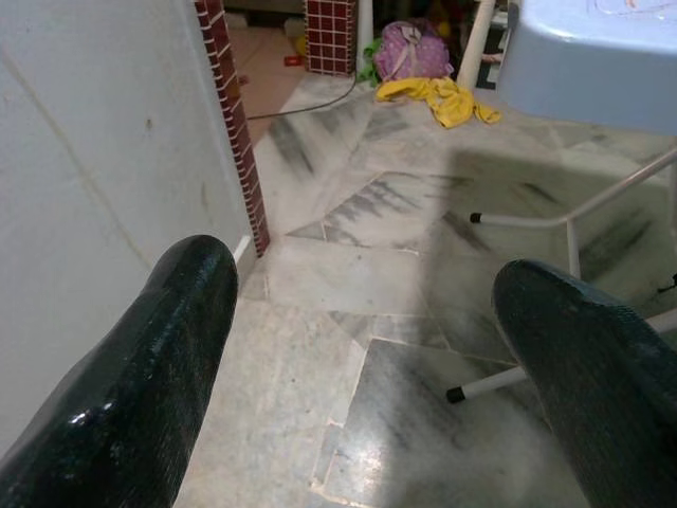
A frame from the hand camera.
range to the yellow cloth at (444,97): 57 in.
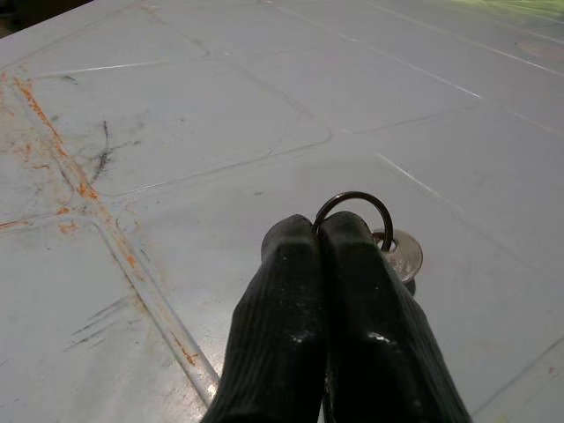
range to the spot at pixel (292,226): 4 in.
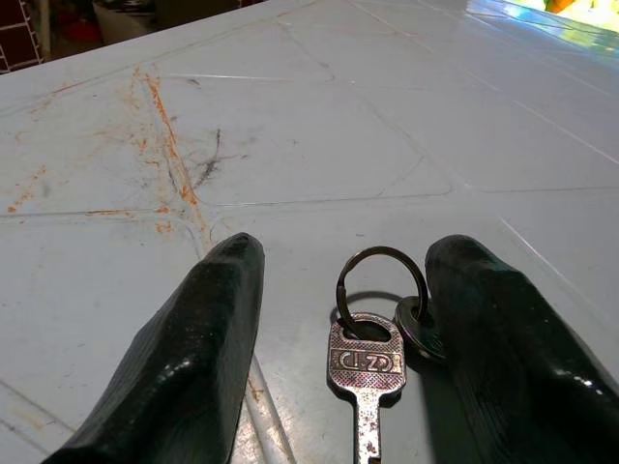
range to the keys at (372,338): 4 in.
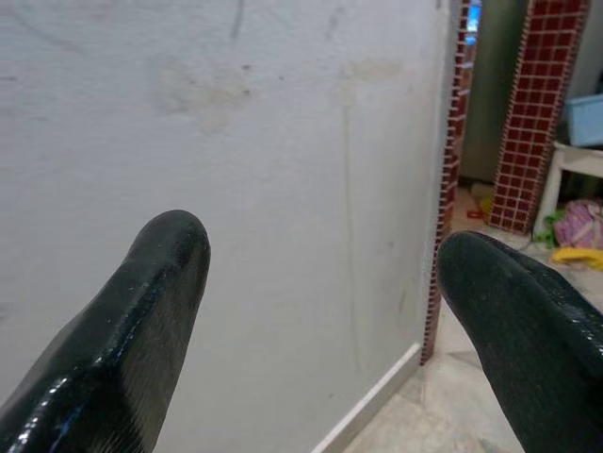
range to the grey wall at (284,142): 20 in.
